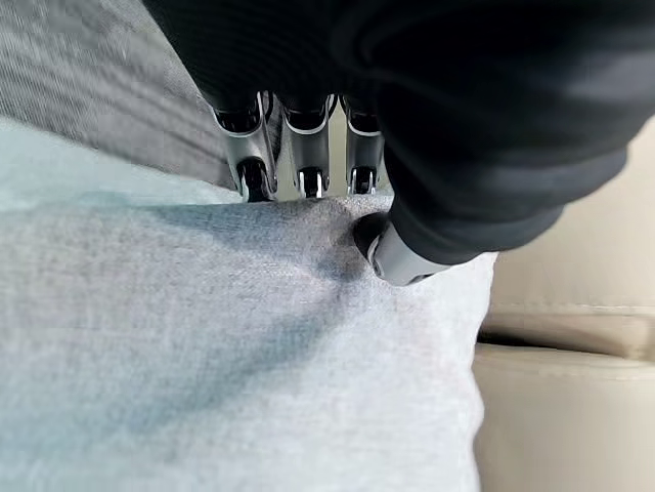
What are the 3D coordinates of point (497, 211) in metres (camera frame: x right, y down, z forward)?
(0.032, -0.010, 0.063)

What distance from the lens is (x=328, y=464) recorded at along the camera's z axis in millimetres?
137

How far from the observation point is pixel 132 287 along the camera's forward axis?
122mm

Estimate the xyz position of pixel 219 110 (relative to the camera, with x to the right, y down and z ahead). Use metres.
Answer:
(-0.040, -0.054, 0.112)

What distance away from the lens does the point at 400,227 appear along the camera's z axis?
0.091m

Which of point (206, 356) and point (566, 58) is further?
point (206, 356)

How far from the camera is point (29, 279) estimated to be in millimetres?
114

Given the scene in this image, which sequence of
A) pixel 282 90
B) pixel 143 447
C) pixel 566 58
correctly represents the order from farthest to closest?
pixel 143 447 > pixel 282 90 > pixel 566 58

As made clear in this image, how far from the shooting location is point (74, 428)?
0.356ft

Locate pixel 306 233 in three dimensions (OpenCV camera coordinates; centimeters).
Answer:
(-1.1, -1.2, 12.3)

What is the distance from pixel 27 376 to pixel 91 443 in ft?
0.102

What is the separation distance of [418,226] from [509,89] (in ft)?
0.131

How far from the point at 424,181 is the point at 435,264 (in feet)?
0.115

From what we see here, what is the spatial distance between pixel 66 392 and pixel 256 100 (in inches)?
4.79

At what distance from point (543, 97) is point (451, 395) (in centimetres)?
14.5

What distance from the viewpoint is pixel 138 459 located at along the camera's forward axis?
0.368ft

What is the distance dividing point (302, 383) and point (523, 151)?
11.3 cm

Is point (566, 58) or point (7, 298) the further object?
point (7, 298)

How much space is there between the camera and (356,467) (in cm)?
14.1

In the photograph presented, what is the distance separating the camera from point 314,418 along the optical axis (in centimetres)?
13.5

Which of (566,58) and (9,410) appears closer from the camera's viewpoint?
(566,58)

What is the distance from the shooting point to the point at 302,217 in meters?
0.125

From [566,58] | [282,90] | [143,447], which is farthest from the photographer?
[143,447]
